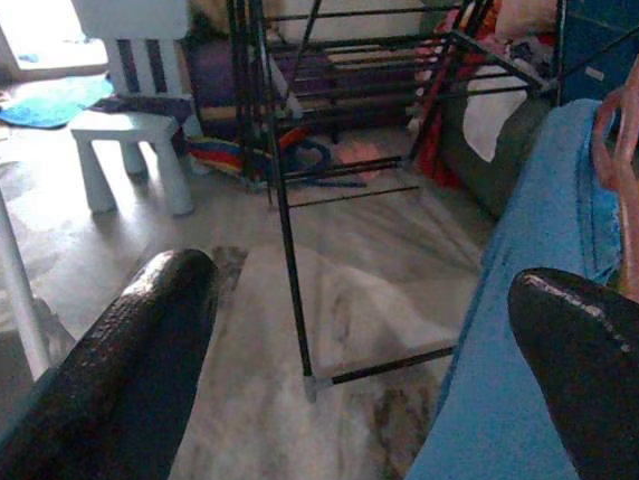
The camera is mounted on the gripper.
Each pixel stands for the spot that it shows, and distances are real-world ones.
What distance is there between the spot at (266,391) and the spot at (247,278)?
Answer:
329 millimetres
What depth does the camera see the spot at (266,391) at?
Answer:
912 millimetres
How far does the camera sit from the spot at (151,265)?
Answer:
87 millimetres
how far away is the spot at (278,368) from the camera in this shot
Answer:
947 millimetres
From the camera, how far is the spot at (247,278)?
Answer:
1157 millimetres
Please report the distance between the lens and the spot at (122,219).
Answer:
1378 millimetres
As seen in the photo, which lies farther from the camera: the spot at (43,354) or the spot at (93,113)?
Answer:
the spot at (93,113)
